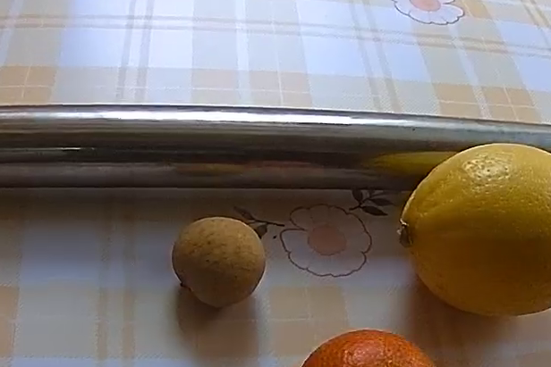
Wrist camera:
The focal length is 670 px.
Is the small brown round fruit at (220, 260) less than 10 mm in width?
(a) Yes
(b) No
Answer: (b)
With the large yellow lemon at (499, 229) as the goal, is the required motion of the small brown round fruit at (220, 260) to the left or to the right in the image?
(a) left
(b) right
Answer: (b)
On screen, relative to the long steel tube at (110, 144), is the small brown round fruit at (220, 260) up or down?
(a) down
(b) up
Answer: (a)
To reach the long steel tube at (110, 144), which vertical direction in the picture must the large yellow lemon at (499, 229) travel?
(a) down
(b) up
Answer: (b)
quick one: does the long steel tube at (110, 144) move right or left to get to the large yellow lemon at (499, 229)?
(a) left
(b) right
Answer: (b)
